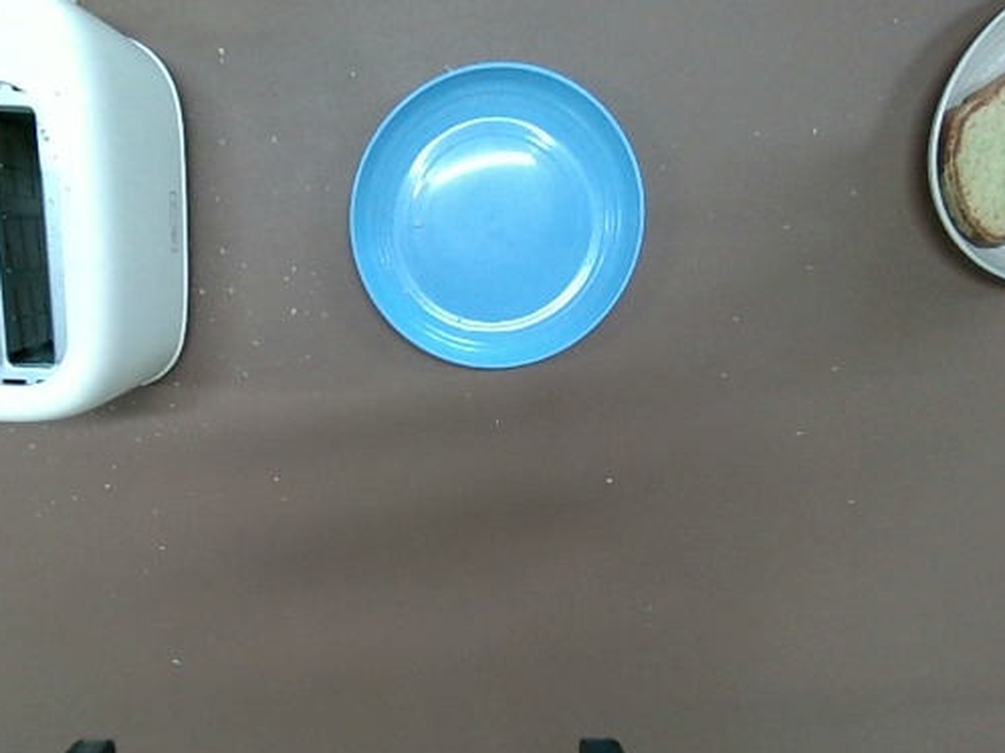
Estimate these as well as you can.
Hey, how wide's the blue plate at (x=499, y=190) in inches? Tell me briefly.
=> Somewhere near 7.8 in.
How far off is the toaster at (x=59, y=110) from whoever took this picture in inches? Tell me briefly.
=> 15.0 in.
I need the actual distance from the toaster at (x=59, y=110) to the blue plate at (x=499, y=190), not the on-screen one. [inches] Answer in a sentence.
=> That's roughly 11.1 in.
